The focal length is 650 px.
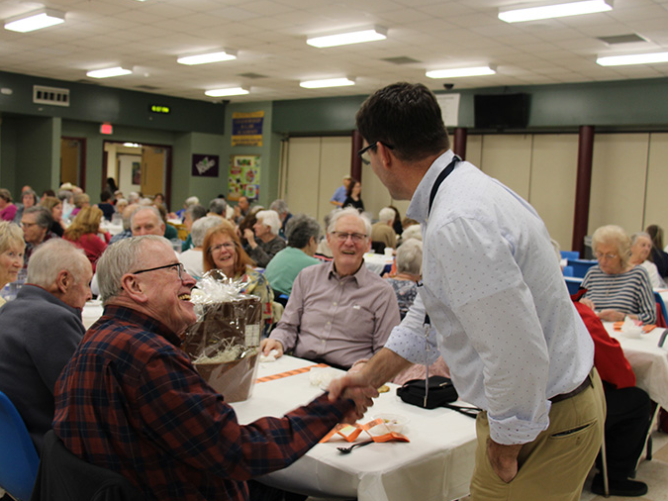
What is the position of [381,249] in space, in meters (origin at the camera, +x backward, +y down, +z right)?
(-8.85, -0.02, 0.64)

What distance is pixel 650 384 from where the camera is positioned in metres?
3.68

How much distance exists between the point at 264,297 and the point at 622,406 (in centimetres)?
203

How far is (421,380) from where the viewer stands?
2530 mm

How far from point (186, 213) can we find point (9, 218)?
9.67 feet

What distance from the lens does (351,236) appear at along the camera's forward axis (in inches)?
138

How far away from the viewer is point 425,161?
5.40 feet

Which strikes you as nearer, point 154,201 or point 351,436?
point 351,436

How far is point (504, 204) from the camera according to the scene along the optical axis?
4.97 feet

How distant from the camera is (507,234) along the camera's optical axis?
146 cm

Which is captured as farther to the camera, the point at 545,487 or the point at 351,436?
the point at 351,436

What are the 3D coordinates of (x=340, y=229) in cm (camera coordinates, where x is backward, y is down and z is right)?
(-355, -12, 4)

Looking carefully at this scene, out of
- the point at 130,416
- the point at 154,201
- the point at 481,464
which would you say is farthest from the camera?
the point at 154,201

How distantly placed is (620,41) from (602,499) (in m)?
6.51

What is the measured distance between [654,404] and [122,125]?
14103mm

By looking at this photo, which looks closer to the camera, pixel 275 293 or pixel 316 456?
pixel 316 456

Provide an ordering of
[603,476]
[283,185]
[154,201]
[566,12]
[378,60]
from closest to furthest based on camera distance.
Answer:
1. [603,476]
2. [566,12]
3. [378,60]
4. [154,201]
5. [283,185]

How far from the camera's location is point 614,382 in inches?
132

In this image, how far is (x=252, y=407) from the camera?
7.72ft

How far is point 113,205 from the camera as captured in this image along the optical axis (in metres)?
12.7

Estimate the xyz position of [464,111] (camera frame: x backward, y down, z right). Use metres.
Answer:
(-12.56, -2.67, 2.50)

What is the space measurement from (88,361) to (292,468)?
2.76 feet

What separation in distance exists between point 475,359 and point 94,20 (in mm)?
8364
